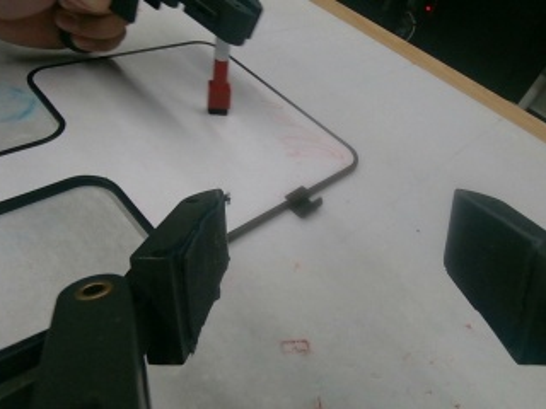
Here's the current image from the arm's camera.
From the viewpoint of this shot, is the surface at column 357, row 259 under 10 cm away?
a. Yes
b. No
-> b.
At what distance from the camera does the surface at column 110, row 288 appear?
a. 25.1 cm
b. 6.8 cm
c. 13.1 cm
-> b.
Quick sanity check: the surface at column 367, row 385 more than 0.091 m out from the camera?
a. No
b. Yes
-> b.
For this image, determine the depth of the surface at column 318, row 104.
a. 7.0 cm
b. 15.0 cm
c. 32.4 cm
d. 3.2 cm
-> c.
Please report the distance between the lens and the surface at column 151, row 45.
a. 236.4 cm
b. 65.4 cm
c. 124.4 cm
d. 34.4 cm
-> d.
